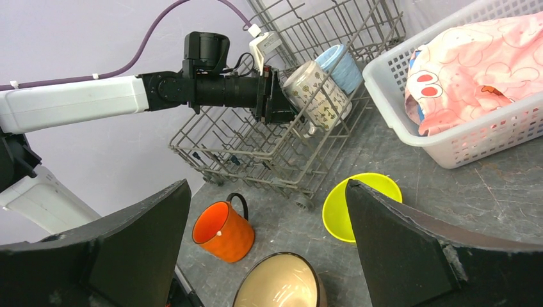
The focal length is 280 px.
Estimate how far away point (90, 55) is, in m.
0.672
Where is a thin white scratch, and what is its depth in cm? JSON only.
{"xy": [500, 217], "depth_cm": 31.9}
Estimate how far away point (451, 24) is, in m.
0.464
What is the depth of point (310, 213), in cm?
49.4
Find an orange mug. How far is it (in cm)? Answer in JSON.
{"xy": [223, 233], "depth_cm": 47.1}
